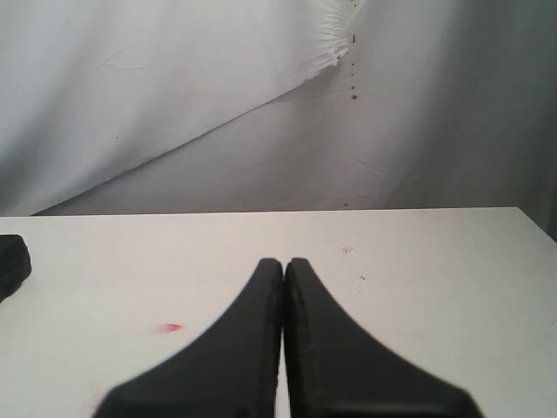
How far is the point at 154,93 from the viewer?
90.5 cm

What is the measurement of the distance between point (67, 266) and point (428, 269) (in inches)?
18.77

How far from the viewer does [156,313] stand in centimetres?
48.5

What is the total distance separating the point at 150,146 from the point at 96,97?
14.7 centimetres

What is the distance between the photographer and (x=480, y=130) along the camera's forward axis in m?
0.926

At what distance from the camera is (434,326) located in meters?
0.448

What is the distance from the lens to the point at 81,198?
1.018 metres

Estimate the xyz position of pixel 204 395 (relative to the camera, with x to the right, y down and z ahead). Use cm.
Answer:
(-0.9, 2.5, 5.4)

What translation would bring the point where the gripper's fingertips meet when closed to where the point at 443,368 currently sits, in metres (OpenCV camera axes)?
(0.150, 0.128, 0.277)

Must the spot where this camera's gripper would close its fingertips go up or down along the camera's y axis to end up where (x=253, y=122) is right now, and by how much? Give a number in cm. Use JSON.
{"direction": "up", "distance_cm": 18.5}

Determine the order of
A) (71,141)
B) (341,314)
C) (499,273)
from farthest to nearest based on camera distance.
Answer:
1. (71,141)
2. (499,273)
3. (341,314)

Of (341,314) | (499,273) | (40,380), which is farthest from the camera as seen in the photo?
(499,273)

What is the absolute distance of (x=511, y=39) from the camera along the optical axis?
2.788ft

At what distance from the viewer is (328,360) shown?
0.067 meters

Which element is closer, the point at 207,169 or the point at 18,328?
the point at 18,328

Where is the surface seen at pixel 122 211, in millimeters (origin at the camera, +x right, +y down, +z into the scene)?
(-371, 46, 1029)

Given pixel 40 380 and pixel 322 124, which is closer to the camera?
pixel 40 380

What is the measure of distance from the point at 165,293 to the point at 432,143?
2.218ft

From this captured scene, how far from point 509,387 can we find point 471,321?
0.278 feet

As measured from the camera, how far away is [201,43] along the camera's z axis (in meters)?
0.864

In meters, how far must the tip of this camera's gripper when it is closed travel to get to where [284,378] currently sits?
0.293

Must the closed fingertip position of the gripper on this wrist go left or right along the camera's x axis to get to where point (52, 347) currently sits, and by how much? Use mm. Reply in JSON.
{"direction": "left", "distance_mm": 231}

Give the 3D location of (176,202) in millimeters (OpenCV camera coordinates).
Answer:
(-240, 25, 1018)

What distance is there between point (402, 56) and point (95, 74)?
628 mm

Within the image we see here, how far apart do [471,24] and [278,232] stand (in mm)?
575

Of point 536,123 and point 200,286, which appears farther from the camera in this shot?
point 536,123

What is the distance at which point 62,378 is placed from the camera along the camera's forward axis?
40.4 cm
